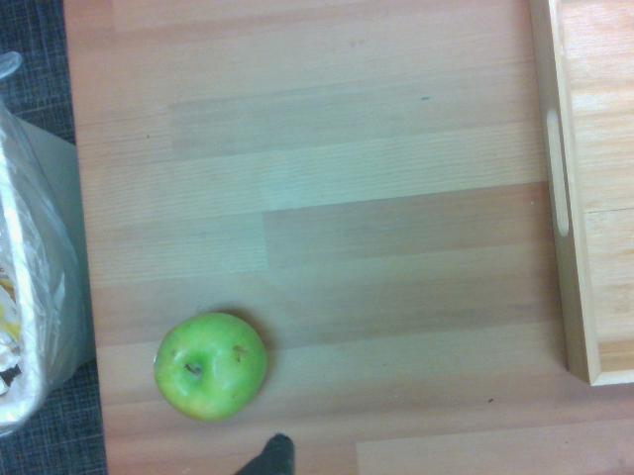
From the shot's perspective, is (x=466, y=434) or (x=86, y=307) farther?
(x=86, y=307)

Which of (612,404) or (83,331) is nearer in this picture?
(612,404)

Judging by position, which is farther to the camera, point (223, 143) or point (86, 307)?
point (86, 307)

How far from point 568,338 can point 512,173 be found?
0.405 feet

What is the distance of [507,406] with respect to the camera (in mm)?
432

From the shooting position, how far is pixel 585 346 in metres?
0.393

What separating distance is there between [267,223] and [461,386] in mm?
183

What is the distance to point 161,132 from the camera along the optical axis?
44.7 centimetres

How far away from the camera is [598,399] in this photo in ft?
1.407

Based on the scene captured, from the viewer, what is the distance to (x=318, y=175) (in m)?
0.442

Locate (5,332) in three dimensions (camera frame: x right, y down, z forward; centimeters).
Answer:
(-27.3, 8.8, 52.8)

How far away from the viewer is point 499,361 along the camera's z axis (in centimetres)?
43.3

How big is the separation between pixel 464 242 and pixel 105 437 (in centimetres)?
29.7

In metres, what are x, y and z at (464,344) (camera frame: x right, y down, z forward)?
(0.105, 0.082, 0.435)

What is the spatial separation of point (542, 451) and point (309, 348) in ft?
0.589

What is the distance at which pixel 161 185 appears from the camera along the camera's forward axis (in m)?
0.446

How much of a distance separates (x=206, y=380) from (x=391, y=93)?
9.44 inches

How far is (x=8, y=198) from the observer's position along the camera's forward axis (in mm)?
530

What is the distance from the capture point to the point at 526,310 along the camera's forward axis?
43.4cm

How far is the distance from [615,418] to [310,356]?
220 millimetres

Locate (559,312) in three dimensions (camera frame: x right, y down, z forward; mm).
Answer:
(172, 58, 433)
